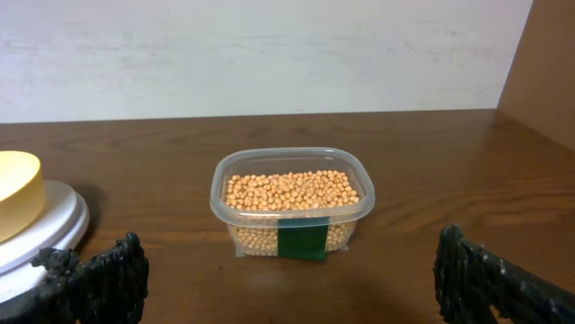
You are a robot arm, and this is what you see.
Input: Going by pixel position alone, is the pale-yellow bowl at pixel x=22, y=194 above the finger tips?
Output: Yes.
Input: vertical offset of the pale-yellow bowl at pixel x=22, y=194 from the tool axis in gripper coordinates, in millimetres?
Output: Move the gripper 67 millimetres down.
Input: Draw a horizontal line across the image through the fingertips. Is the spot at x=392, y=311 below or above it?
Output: The spot at x=392, y=311 appears below the fingertips in the image.
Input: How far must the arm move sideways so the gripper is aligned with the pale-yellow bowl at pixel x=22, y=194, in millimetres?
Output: 241 millimetres left, more or less.
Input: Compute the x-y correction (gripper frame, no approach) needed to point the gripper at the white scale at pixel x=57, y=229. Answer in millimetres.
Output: Move the gripper 224 millimetres left and 108 millimetres down.
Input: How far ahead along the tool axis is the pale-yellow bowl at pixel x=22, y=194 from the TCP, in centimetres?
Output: Roughly 15.4 centimetres.
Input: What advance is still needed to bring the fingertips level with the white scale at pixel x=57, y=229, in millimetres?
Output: About 156 millimetres.
